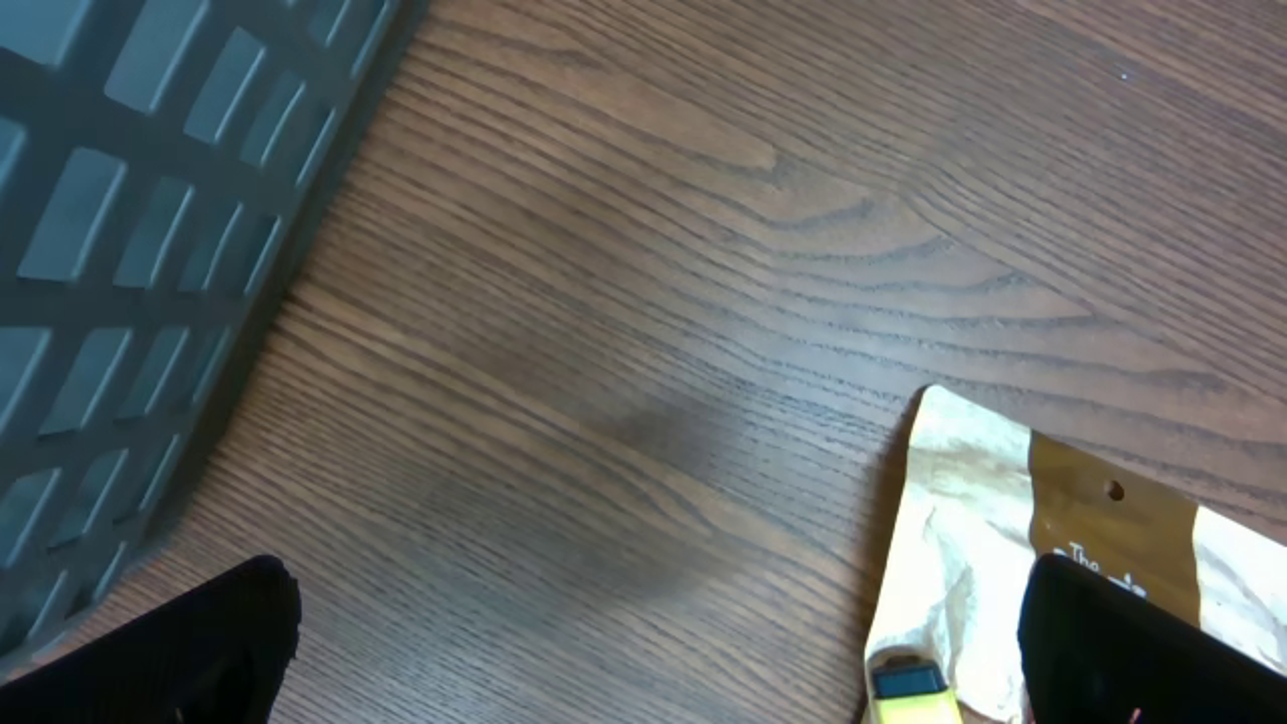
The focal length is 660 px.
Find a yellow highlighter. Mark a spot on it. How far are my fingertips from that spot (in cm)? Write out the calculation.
Where the fingertips would meet: pixel (640, 594), depth ≈ 9.5 cm
Yellow highlighter: pixel (928, 694), depth ≈ 20.8 cm
Ahead = object depth − fingertip depth = 20.8 − 9.5 = 11.3 cm
Right of the fingertips ≈ 9.1 cm
Down from the fingertips ≈ 7.3 cm
Distance = √(ahead² + right² + down²) = √(11.3² + 9.1² + 7.3²) = 16.2 cm
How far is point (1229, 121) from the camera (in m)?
0.240
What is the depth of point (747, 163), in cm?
24.0
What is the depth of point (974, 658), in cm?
21.6
